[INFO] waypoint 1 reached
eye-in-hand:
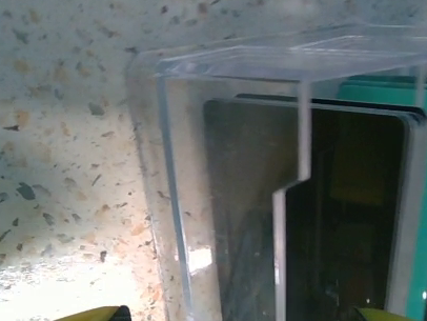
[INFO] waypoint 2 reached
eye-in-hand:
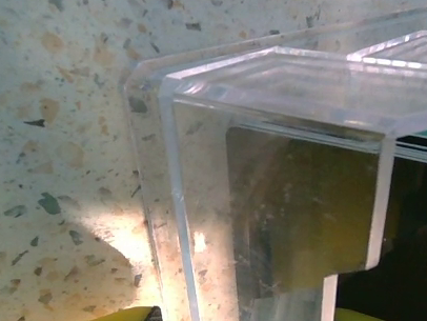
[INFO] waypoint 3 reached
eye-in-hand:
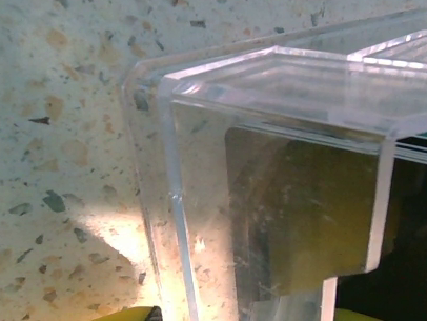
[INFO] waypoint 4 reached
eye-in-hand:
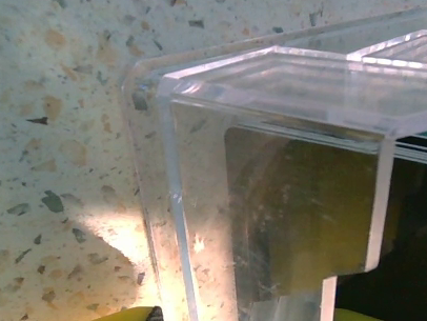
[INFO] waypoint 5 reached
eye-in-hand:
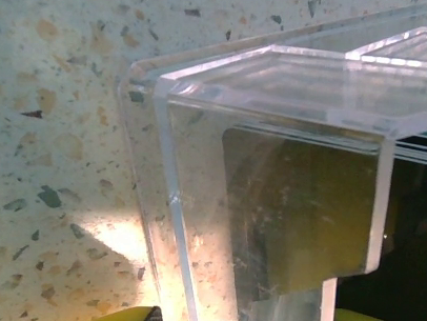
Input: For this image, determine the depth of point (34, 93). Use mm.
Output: about 70 millimetres
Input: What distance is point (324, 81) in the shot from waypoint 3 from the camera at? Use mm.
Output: about 70 millimetres
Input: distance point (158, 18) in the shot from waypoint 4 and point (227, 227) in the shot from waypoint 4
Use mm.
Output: about 40 millimetres
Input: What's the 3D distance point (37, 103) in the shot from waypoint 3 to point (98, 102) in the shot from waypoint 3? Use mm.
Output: about 10 millimetres
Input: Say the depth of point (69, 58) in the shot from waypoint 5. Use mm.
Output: about 71 millimetres
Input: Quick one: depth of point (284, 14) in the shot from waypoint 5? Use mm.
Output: about 90 millimetres
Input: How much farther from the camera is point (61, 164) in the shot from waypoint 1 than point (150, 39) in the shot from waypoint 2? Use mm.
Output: 27 millimetres
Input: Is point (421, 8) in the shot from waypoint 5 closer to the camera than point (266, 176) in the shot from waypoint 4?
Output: no
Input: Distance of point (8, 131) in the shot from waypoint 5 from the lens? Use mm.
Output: about 70 millimetres
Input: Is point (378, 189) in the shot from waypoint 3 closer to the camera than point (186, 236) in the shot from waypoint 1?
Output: yes
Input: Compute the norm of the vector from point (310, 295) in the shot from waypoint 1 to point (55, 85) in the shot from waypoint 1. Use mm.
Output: about 88 millimetres
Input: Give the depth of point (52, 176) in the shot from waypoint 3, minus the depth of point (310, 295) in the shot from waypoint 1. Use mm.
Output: -38 millimetres
